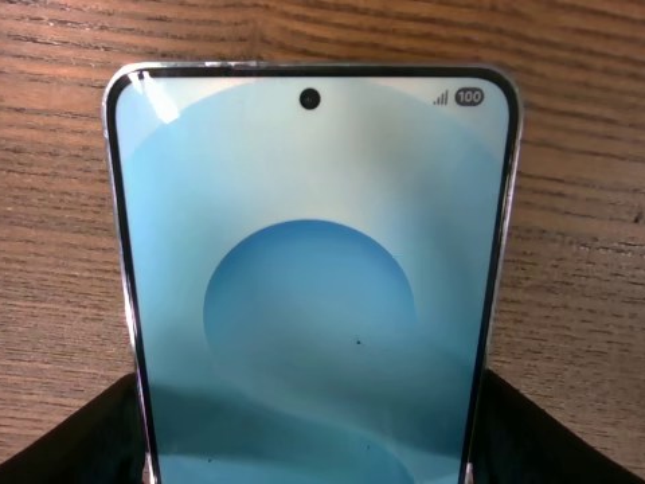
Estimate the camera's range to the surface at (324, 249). Approx. 7.5 cm.
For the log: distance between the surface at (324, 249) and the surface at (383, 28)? Approx. 4.0 cm.
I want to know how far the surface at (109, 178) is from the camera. Approx. 8.3 cm.
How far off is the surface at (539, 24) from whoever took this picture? Approx. 7.8 cm.
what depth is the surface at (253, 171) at Approx. 7.1 cm.
